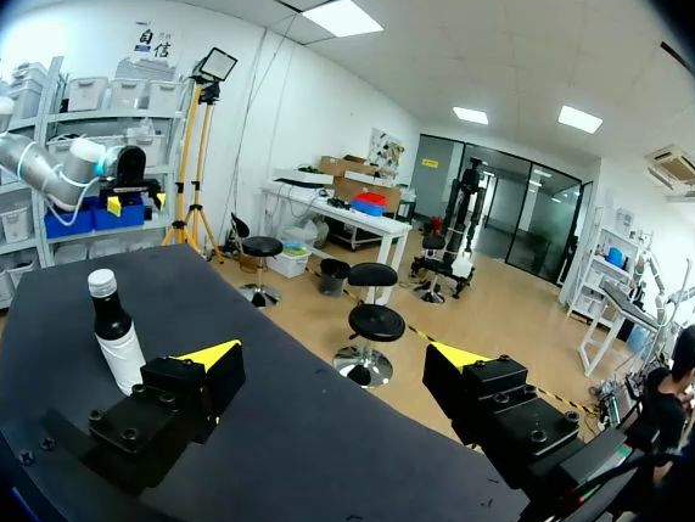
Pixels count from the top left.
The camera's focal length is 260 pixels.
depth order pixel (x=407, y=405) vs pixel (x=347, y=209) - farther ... pixel (x=347, y=209)
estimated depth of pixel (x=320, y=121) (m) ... 3.05
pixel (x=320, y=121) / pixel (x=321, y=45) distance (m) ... 1.07
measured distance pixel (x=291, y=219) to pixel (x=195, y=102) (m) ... 2.03
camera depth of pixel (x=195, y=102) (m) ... 1.27
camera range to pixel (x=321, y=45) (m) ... 2.28
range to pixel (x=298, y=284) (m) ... 2.36
